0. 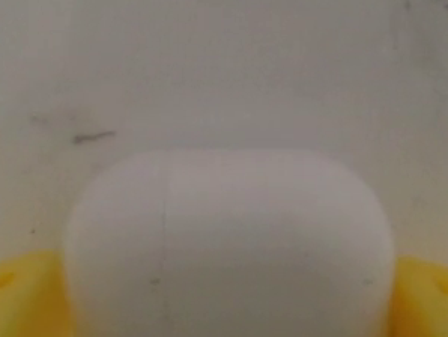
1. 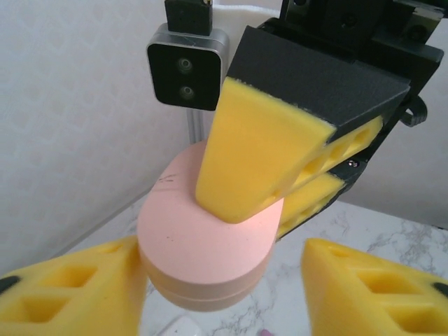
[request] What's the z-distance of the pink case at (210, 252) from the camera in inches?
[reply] 2.6
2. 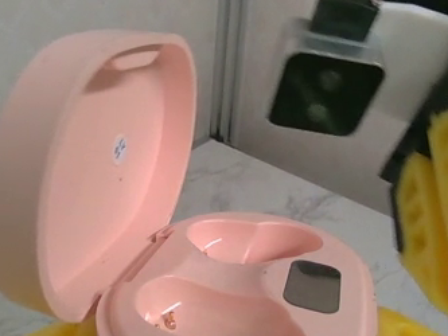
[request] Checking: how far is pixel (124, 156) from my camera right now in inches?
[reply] 3.7
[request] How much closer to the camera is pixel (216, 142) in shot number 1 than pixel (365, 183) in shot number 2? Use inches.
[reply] 28.9
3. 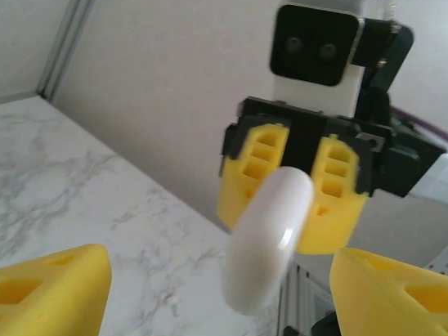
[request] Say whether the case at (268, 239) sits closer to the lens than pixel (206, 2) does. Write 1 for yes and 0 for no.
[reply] 1
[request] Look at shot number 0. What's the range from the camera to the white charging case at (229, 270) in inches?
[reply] 3.0
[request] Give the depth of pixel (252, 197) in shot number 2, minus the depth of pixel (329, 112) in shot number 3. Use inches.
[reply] 21.4
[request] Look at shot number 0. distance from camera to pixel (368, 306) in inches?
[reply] 3.2
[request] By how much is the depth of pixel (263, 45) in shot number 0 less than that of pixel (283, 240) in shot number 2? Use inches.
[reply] 0.9
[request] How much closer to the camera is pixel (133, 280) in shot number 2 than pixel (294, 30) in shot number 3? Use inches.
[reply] 3.2
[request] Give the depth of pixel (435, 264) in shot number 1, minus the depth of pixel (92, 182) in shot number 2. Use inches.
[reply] 15.6
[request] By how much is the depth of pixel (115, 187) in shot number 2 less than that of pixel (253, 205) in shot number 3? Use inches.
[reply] 0.9
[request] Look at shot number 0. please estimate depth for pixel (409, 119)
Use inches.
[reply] 3.4
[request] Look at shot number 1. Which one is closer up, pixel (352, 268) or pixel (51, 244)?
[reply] pixel (352, 268)
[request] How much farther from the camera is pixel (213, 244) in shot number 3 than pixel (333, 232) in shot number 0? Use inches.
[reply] 24.2
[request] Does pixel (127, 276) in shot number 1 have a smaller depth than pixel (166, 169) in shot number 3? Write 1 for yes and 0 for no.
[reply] 1
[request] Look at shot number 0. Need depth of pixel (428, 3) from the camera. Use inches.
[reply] 3.1
